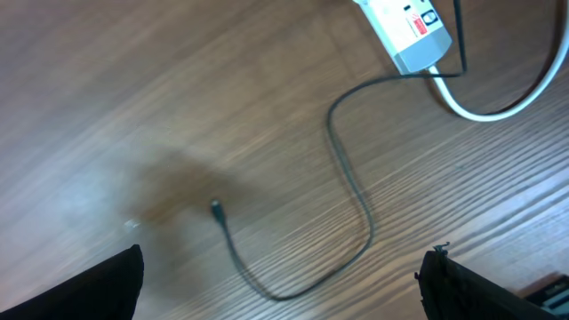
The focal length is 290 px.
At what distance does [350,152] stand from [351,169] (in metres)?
0.02

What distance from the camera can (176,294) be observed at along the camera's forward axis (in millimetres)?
400

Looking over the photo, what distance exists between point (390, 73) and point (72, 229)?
19.23 inches

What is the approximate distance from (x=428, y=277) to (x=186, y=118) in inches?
14.11

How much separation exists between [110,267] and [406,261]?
0.38m

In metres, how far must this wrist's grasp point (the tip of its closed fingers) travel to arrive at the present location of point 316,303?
0.34

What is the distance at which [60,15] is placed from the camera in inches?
15.61

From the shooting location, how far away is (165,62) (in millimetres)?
388

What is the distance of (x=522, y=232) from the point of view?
36.3 cm

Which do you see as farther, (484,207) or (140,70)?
(140,70)

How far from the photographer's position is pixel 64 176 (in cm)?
40.7

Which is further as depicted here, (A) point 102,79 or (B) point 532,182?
(A) point 102,79

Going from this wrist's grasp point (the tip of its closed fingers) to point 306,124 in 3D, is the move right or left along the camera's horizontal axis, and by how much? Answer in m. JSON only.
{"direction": "right", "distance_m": 0.032}

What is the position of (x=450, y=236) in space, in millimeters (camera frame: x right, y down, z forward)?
(218, 99, 370)

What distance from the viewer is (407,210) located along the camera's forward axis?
0.37m

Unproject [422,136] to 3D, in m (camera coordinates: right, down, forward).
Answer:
(0.180, -0.029, 0.366)

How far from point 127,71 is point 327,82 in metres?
0.27

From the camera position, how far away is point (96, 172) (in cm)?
40.3

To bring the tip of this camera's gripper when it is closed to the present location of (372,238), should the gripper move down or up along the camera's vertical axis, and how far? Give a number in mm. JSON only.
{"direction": "down", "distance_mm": 69}

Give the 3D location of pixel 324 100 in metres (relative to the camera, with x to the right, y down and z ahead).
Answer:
(0.056, -0.076, 0.374)

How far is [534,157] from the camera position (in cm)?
35.7

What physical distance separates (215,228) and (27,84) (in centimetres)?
33.8

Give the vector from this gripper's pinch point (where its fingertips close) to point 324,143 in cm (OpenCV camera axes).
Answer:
(5.7, -5.5, 28.1)

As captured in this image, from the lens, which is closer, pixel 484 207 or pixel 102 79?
pixel 484 207

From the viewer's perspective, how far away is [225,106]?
1.262 ft
